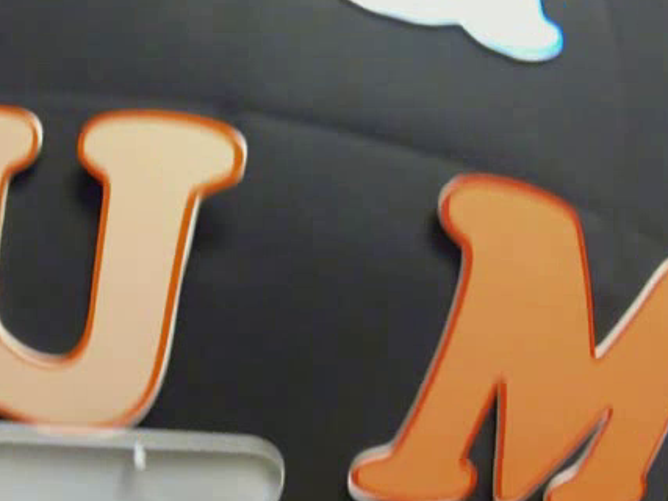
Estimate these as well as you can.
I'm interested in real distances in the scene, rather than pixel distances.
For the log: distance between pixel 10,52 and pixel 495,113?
That's roughly 0.460m.
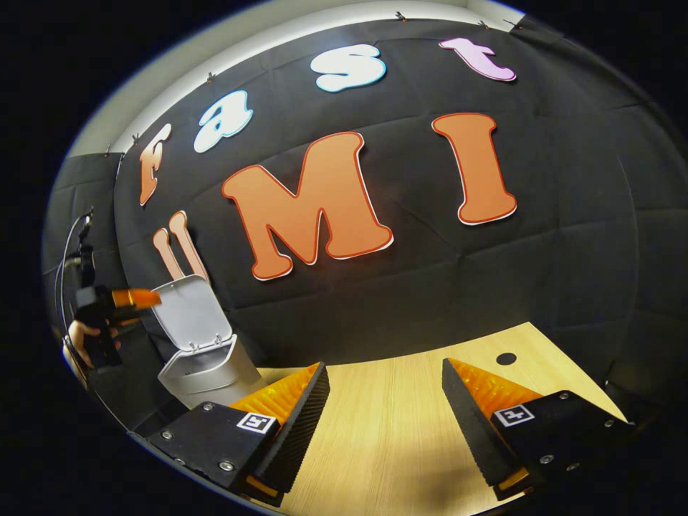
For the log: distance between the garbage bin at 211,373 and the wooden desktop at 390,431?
That's roughly 0.362m.
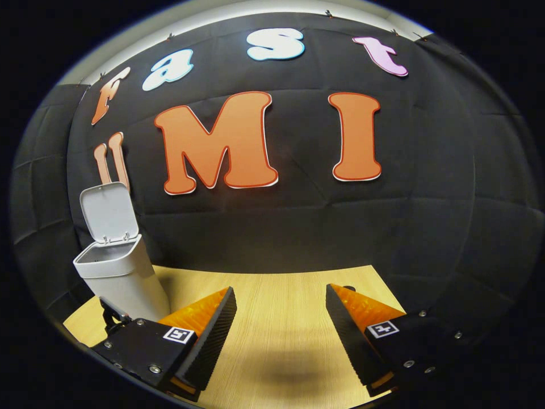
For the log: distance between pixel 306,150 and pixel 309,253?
That's roughly 0.378m.
